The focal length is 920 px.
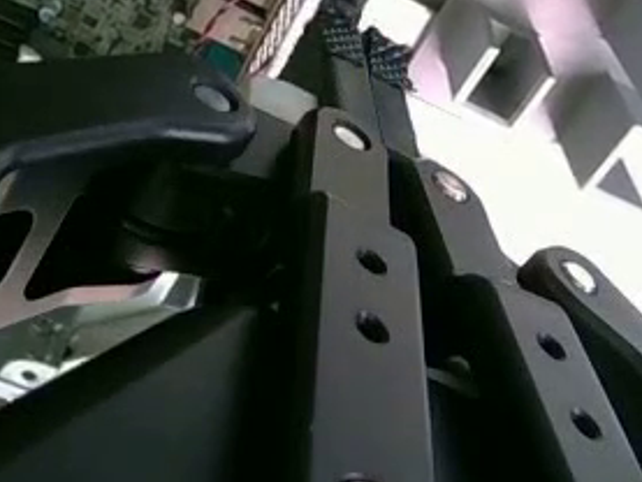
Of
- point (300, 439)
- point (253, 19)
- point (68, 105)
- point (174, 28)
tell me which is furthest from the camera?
point (174, 28)

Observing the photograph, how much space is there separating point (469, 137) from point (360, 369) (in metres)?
0.35

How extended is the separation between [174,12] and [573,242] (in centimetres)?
22.7

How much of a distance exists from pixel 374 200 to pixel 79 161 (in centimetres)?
3.6

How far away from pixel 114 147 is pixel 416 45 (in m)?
0.31

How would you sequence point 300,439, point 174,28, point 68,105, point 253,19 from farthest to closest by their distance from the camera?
point 174,28
point 253,19
point 68,105
point 300,439

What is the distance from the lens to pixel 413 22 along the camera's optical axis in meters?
0.39

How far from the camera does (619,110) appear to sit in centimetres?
37.9

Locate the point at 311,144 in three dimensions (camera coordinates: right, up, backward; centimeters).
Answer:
(-0.1, 1.2, -11.7)

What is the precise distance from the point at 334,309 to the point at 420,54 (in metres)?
0.32

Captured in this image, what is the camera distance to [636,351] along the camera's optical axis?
4.25 inches

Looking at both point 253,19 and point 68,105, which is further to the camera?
point 253,19

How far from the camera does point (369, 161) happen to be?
4.74 inches

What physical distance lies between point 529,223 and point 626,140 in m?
0.09

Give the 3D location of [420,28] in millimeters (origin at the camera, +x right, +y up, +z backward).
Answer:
(42, 90, -387)

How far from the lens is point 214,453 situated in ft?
0.24

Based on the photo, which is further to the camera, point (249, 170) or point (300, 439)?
point (249, 170)

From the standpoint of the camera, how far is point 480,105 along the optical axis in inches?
14.25

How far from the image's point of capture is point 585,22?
381 millimetres

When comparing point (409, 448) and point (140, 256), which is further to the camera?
point (140, 256)

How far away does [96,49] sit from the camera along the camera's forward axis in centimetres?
36.9

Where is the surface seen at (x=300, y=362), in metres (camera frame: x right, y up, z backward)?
(-0.002, -0.010, -0.079)

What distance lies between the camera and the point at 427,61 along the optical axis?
39.2cm
